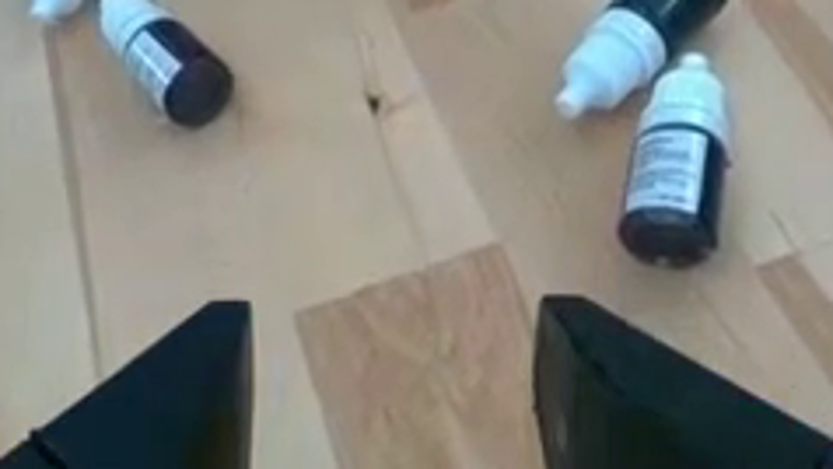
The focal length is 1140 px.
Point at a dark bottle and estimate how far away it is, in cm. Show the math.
Pixel: (677, 176)
Endpoints: (631, 153), (725, 163)
Span in pixels = sqrt((725 - 631)**2 + (163 - 153)**2) = 95 px
True span ~ 1.8 cm
Distance from the camera = focal length * true span / span in pixels = 1140 * 1.8 / 95 = 21.6 cm
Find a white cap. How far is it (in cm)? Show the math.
Pixel: (614, 64)
Endpoints: (560, 112), (647, 26)
Span in pixels = sqrt((647 - 560)**2 + (112 - 26)**2) = 122 px
True span ~ 2.7 cm
Distance from the camera = focal length * true span / span in pixels = 1140 * 2.7 / 122 = 25.2 cm
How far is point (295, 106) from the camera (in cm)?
27.7
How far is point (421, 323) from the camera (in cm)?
23.1
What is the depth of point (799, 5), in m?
0.26
